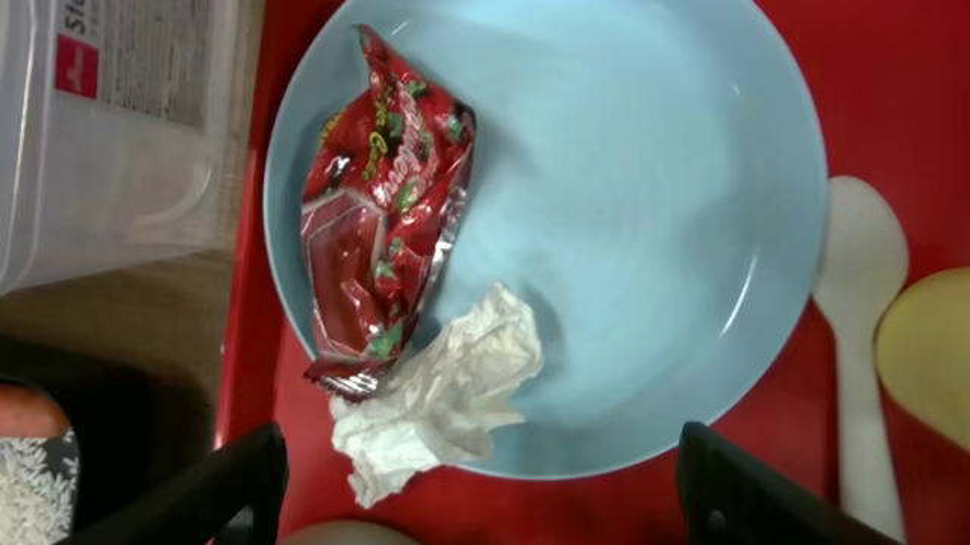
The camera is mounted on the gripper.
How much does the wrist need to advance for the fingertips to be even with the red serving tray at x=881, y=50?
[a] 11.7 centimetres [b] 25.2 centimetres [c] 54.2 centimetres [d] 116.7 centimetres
a
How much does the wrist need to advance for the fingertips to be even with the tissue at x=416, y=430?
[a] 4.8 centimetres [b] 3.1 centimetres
a
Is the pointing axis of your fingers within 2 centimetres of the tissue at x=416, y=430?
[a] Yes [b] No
b
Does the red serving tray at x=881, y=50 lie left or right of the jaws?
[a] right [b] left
a
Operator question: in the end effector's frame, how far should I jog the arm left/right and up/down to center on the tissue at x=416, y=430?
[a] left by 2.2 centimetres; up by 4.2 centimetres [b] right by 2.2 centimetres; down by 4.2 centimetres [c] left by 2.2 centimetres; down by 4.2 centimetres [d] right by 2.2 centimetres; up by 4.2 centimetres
c
